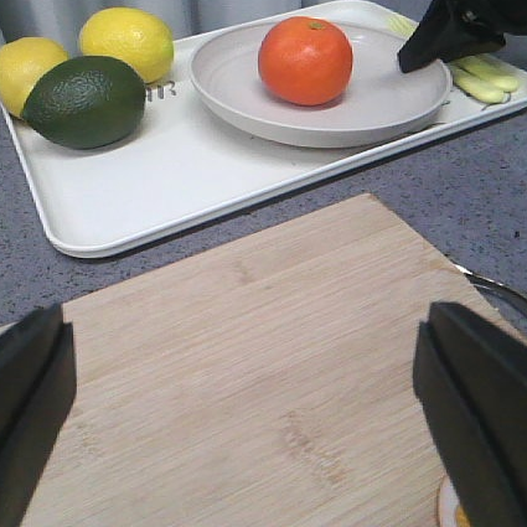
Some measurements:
**Question:** In the picture, is the plate seen at column 386, row 104 further left or further right than the wooden cutting board seen at column 246, row 397?
**Answer:** Right

**Question:** Is the wooden cutting board seen at column 246, row 397 supposed to come closer to the camera or go farther from the camera to get to the orange seen at column 304, row 52?
**Answer:** Farther

**Question:** Taking the wooden cutting board seen at column 246, row 397 as the reference, is the tray seen at column 190, row 170 farther or closer from the camera's point of view?
**Answer:** Farther

**Question:** one word, left or right: which side of the plate seen at column 386, row 104 is the orange seen at column 304, row 52 on in the picture?
**Answer:** Left

